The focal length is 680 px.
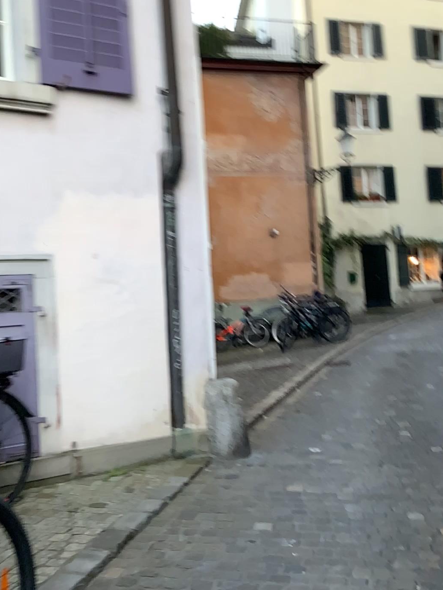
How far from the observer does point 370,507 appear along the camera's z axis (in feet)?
12.3

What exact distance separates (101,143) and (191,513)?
255 centimetres

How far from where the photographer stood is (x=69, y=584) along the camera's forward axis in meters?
2.98

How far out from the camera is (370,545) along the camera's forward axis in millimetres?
3267

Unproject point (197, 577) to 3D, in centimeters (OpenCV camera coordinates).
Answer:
(-10, 121, 302)

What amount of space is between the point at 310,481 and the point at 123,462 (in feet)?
4.05

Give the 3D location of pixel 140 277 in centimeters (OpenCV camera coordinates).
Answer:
(-58, -13, 486)

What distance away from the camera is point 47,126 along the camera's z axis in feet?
14.9

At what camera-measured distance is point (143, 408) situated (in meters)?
4.82

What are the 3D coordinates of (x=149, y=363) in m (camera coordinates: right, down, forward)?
(-0.51, 0.48, 4.87)

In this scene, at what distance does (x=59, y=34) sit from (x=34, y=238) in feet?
4.67

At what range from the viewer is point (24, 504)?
12.7 ft

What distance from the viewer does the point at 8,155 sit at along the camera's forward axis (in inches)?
172

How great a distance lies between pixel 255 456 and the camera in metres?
4.77

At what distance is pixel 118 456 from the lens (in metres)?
4.63

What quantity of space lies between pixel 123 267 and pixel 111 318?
0.37 meters
